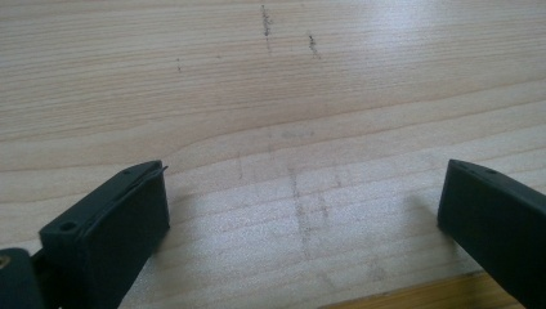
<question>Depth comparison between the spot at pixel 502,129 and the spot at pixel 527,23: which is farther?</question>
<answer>spot at pixel 527,23</answer>
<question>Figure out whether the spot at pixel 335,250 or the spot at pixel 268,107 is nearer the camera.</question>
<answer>spot at pixel 335,250</answer>
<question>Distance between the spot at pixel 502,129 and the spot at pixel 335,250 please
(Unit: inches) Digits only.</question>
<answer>3.5</answer>
